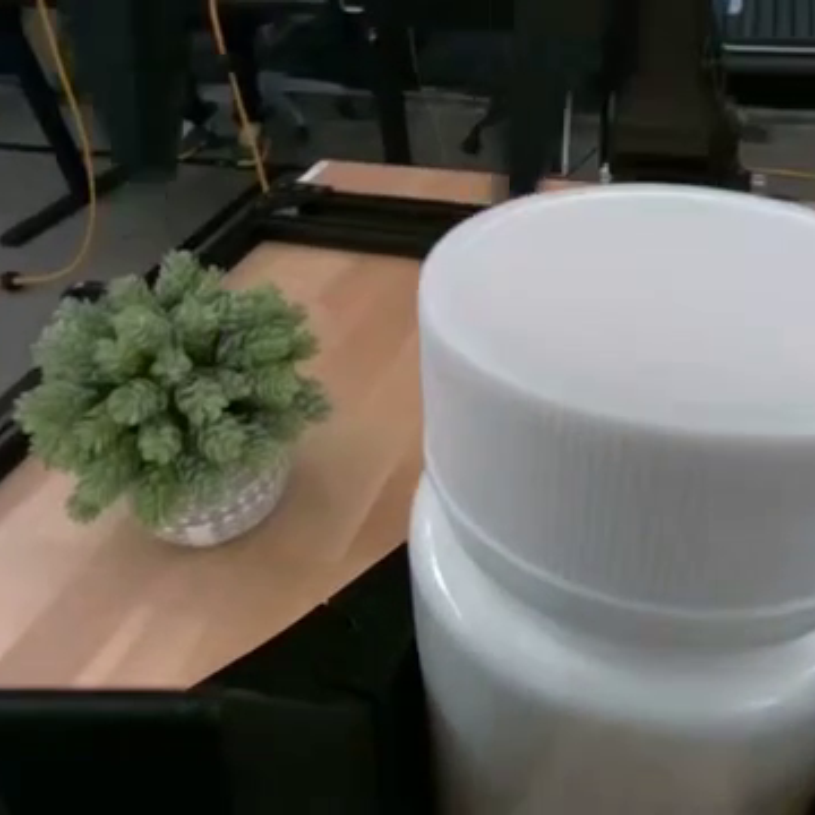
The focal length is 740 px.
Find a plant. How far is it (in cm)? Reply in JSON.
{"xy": [170, 404], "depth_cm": 34.8}
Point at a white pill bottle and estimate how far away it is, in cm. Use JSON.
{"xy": [700, 358], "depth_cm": 4.8}
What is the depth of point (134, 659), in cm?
36.7
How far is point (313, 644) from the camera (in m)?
0.065
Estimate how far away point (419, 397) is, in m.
0.511
